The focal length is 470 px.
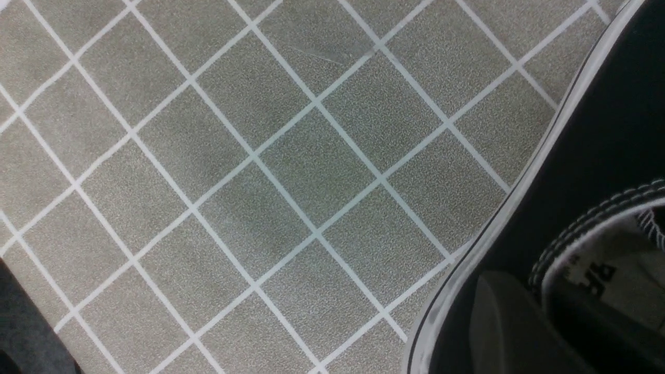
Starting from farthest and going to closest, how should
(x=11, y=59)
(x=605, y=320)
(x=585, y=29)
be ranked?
(x=11, y=59) → (x=585, y=29) → (x=605, y=320)

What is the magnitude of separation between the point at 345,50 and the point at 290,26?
29 millimetres

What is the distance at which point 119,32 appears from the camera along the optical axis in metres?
0.234

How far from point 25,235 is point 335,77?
0.570ft

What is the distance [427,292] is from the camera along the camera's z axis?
215 mm

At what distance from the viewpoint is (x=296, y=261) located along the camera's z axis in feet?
0.730

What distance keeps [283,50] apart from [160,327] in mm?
146

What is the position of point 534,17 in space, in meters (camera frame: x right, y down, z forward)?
(0.089, -0.078, 0.210)

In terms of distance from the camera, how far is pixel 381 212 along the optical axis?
0.715ft

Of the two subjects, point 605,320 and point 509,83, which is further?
point 509,83

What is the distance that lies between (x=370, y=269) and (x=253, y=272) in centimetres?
5.6

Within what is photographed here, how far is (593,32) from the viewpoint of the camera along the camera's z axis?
0.207 metres

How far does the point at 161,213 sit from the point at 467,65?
161 mm

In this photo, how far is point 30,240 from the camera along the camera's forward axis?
0.775ft

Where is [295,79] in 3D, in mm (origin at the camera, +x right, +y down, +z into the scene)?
(-19, -54, 224)

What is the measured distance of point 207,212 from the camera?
227mm

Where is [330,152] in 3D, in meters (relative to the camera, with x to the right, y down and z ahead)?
(-0.002, -0.019, 0.221)

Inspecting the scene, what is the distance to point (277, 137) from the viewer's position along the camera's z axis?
22.4 cm

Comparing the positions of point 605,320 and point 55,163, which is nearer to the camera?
point 605,320

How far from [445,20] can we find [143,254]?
7.13 inches

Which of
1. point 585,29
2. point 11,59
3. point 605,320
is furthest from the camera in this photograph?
point 11,59

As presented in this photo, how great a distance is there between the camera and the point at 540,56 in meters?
0.210
